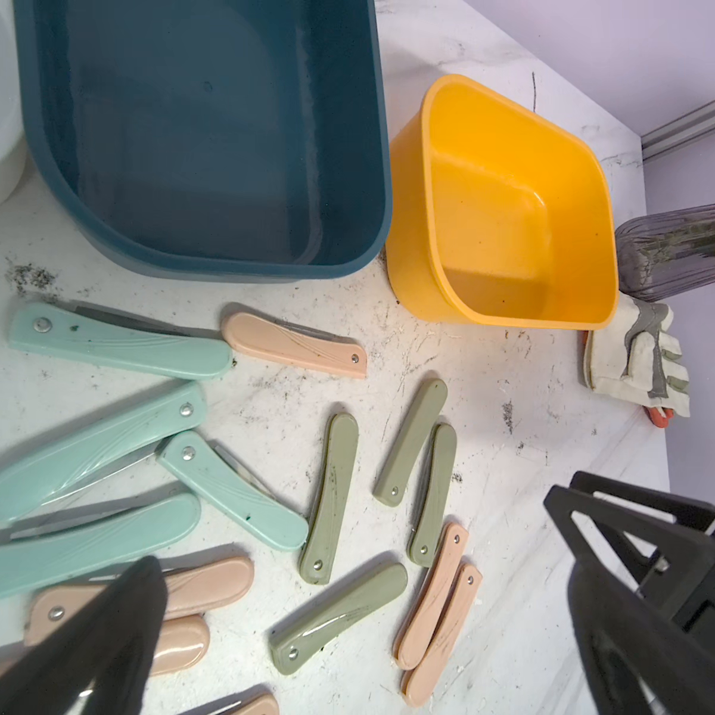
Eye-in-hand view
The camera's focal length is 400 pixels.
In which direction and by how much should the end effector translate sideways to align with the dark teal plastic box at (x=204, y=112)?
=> left: 9.9 cm
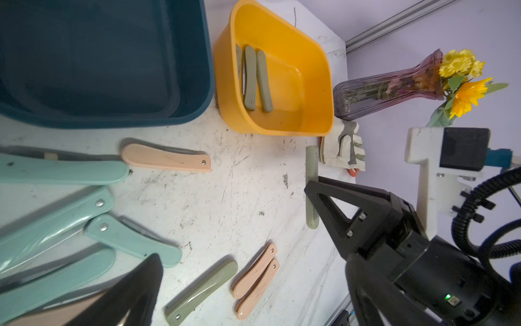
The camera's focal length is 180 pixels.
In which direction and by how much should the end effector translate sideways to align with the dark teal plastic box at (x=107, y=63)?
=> left: 15.0 cm
